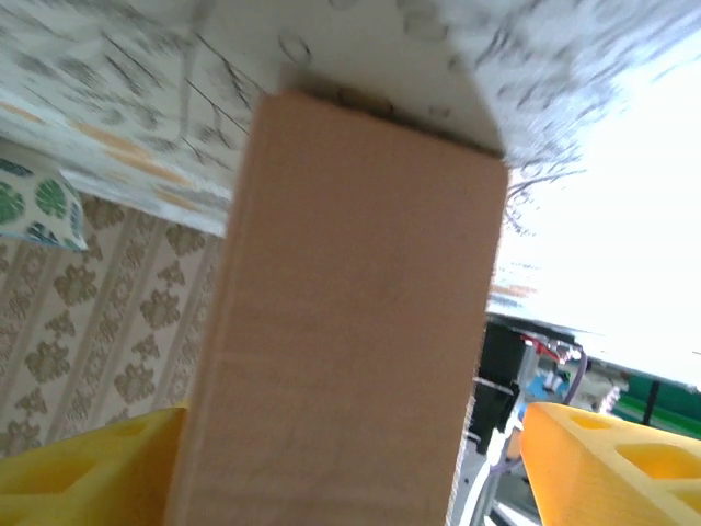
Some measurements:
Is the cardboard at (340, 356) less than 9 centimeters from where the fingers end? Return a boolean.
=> True
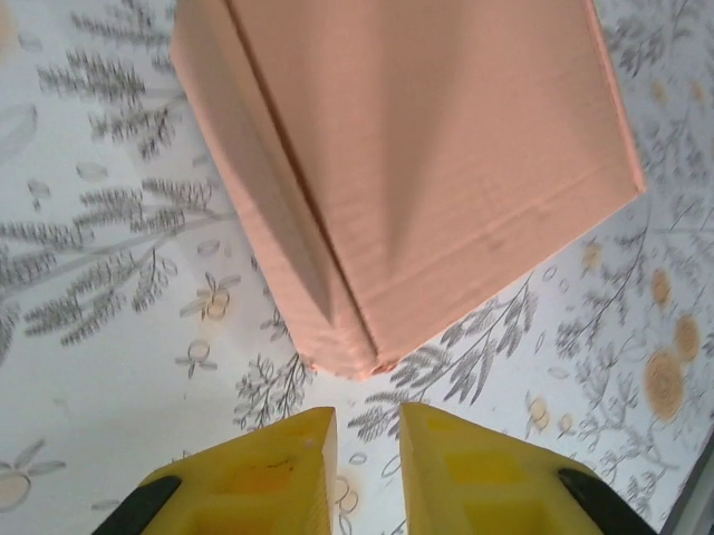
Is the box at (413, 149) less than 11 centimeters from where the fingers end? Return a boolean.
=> True
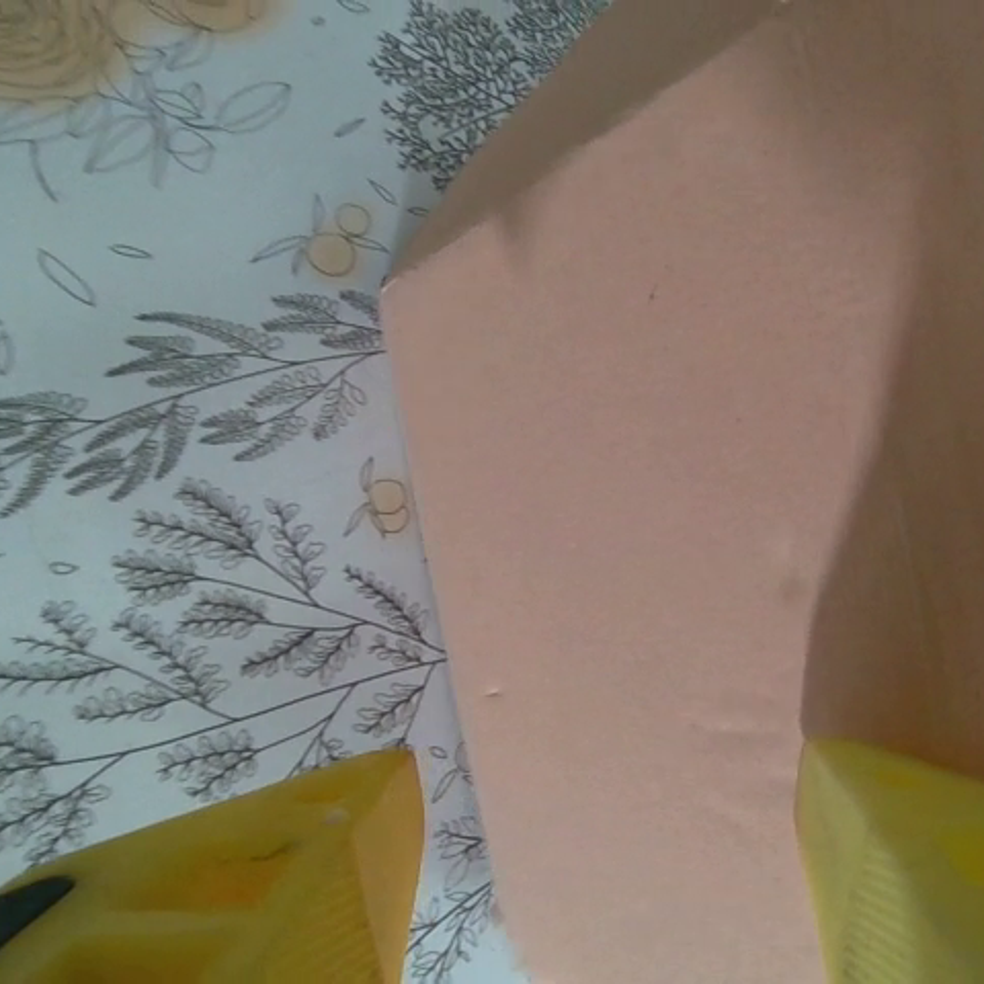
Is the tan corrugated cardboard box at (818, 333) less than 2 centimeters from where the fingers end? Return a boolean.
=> False
